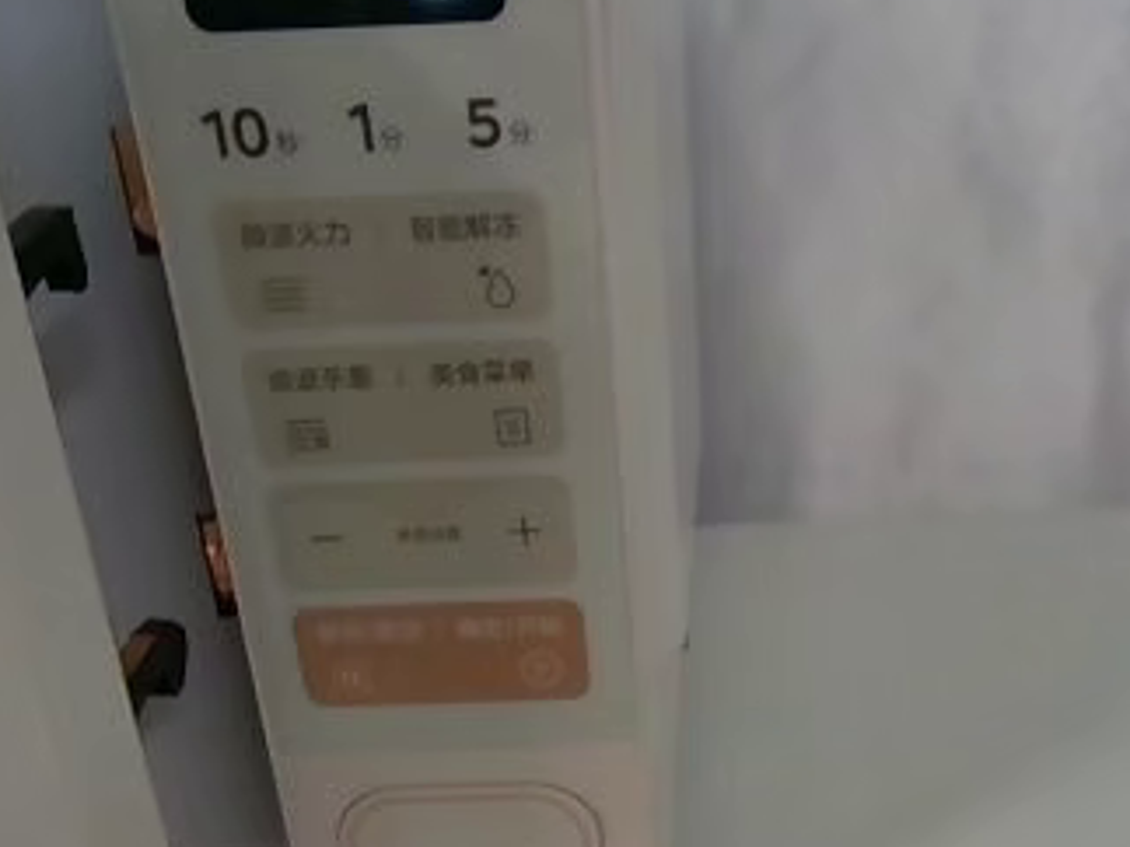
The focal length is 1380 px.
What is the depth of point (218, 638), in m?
0.29
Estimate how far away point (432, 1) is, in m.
0.22
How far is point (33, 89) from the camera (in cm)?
23.2
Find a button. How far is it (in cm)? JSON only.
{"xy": [421, 841], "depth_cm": 30.0}
